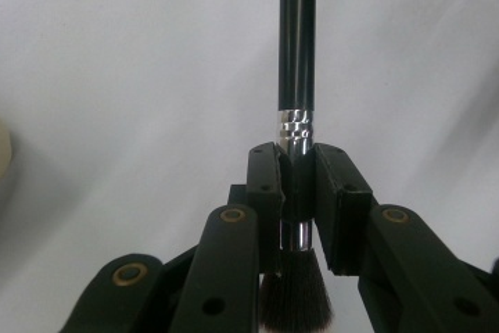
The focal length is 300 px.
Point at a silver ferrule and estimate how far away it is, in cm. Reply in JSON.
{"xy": [295, 120], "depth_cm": 8.6}
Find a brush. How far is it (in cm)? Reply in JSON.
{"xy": [294, 301], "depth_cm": 8.3}
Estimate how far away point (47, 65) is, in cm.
14.1
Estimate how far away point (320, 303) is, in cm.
8.4
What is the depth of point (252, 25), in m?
0.16
